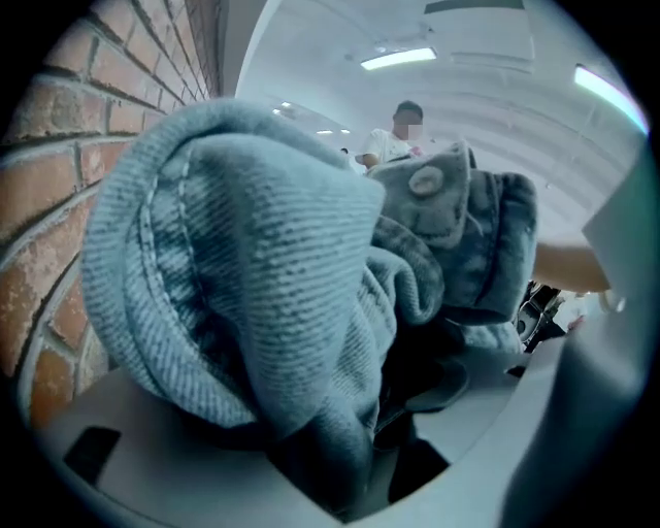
- How far is the spot at x=441, y=136 from where the picture was taken? Answer in centimetres.
- Approx. 281.9 cm
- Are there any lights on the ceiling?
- Yes, there are bright lights on the ceiling.
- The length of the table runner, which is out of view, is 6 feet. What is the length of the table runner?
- 6 feet
- Along the viewing direction, how far away is the spot at x=372, y=147? Answer in centimetres.
- Approx. 77.8 cm
- Find the distance between the spot at x=399, y=130 and the camera. Answer in centimetres.
- Approx. 78.1 cm
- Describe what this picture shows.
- A fisheye view shows bunched-up blue denim close to the camera, with a brick wall on the left and a person in a white top in the background under a white ceiling with lights.
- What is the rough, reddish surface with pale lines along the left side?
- A brick wall
- What distance separates the clothes at x=258, y=269 from the camera? Answer in centimetres.
- Approx. 4.8 cm
